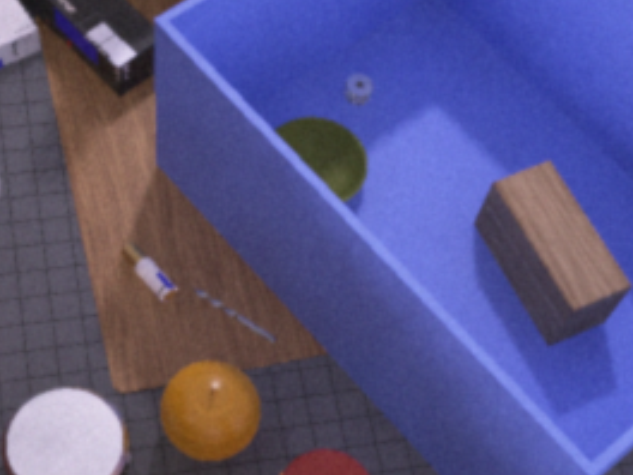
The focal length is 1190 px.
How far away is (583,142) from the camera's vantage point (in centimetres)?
98.9

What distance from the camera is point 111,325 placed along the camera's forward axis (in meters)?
0.864

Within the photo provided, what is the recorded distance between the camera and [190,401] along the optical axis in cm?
77.8

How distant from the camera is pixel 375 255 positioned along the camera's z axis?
726 millimetres

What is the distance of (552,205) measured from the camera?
34.68 inches

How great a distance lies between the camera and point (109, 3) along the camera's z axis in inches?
37.78

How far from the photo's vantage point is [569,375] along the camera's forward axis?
883mm

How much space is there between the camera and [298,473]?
671mm

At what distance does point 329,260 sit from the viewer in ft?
2.565
